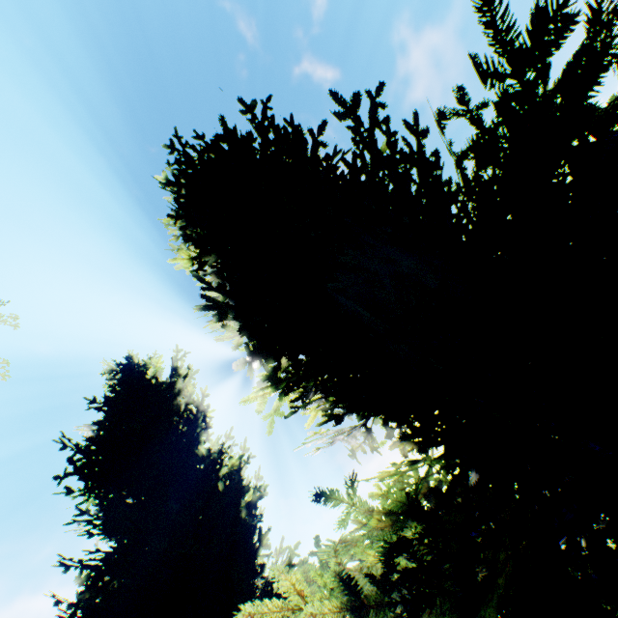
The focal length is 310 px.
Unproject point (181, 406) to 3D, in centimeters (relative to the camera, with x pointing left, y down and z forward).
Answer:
(345, 262, 833)

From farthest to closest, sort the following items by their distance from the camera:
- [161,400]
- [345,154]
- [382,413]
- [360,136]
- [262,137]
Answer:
[161,400], [345,154], [262,137], [360,136], [382,413]

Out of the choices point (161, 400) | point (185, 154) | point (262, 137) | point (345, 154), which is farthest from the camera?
point (161, 400)

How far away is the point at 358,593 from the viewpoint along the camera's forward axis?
1486 mm

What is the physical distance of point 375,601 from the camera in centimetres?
146

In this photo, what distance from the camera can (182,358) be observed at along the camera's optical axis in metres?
10.2

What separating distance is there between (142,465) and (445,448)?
271 inches

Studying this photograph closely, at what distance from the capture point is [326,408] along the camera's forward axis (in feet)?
12.4

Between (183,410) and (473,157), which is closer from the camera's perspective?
(473,157)

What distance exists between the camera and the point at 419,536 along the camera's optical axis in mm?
1542

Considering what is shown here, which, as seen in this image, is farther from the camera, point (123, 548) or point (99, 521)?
point (99, 521)

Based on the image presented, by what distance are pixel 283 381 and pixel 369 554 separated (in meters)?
1.84

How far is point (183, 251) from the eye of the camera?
5.25m

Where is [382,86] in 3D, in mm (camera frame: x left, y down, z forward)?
(-875, -2638, 3662)

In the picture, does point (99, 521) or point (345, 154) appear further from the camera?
point (99, 521)

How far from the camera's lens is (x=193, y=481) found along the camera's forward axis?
6.61m

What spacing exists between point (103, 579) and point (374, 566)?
280 inches

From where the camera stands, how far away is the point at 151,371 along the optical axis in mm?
9297

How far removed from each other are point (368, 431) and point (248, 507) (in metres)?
4.05

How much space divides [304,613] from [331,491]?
506 mm

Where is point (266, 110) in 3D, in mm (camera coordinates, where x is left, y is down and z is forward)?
(815, -3765, 5863)

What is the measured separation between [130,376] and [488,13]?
9.81 m

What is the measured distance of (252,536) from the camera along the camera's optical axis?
5.96m
